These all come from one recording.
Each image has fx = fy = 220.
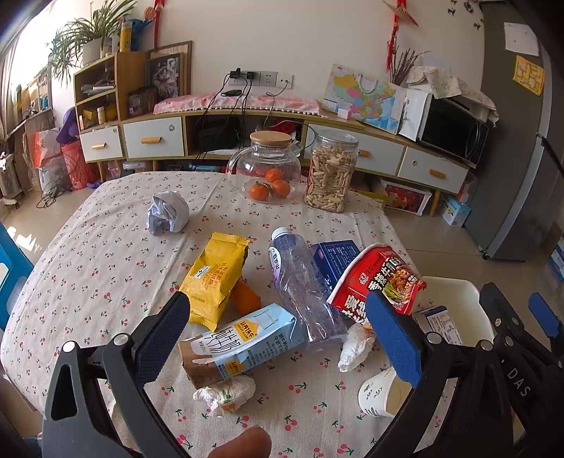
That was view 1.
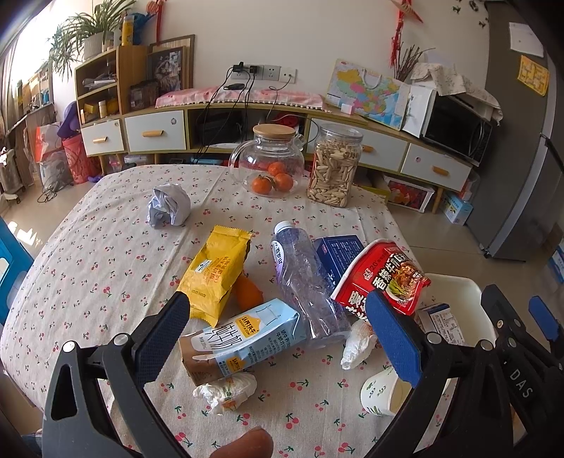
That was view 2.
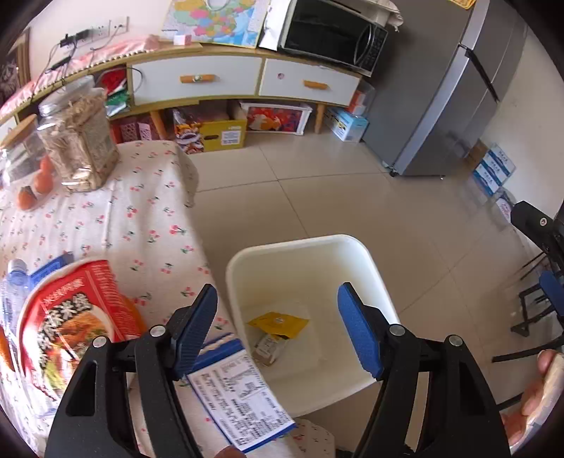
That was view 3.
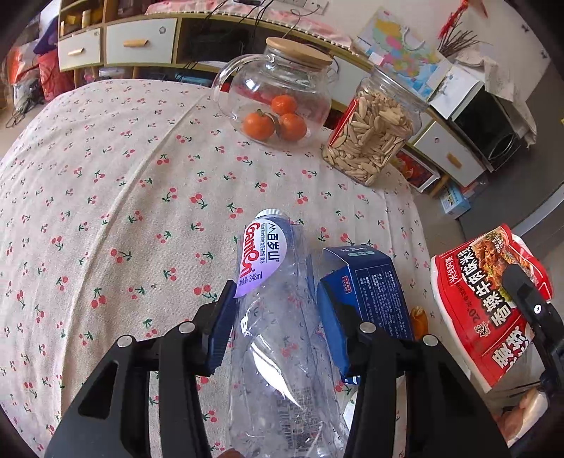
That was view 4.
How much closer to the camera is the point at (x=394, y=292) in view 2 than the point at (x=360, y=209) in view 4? 64 mm
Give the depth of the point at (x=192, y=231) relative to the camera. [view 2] 335 mm
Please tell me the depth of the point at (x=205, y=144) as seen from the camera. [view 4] 232 mm
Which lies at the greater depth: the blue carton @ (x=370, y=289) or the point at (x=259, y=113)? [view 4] The point at (x=259, y=113)
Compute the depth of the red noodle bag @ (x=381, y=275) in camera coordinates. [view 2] 210 mm
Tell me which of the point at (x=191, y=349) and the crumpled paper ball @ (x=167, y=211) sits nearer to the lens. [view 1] The point at (x=191, y=349)
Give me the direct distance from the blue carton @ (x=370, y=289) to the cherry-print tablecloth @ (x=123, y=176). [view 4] 254 mm
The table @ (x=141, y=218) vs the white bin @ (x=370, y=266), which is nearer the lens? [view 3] The table
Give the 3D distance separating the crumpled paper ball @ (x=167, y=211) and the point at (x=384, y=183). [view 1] 1058 mm
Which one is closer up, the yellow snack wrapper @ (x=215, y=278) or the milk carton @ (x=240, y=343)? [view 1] The milk carton
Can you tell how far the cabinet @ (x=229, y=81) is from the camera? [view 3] 647 mm
